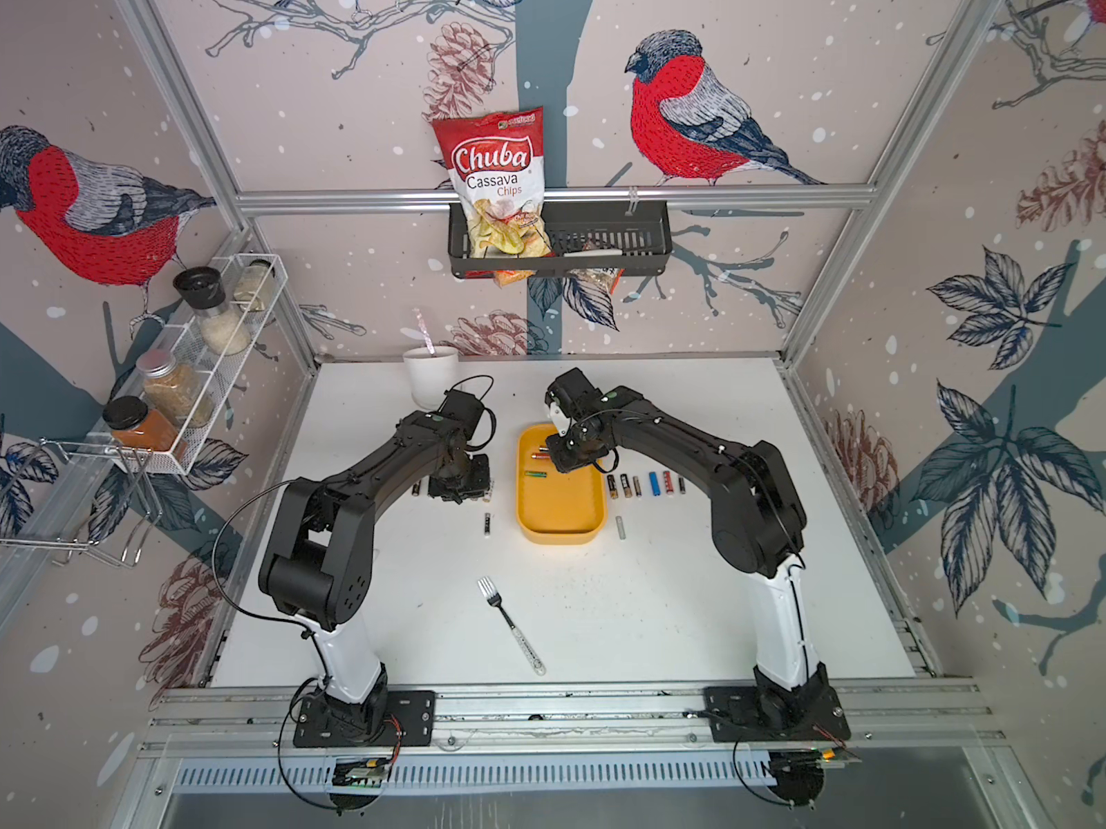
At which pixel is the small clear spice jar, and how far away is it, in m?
(256, 278), 0.884 m
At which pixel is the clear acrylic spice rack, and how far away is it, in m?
(220, 313), 0.771 m
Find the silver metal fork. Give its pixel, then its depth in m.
(490, 593), 0.870 m
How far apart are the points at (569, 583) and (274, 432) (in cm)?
74.7
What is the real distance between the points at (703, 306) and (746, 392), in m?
0.23
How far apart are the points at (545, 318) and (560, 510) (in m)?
0.48
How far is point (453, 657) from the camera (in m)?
0.81
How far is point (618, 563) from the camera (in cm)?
90.9
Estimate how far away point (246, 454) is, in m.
1.02
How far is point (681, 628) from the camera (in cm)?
83.1
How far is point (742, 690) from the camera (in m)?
0.77
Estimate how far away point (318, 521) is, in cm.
52.5
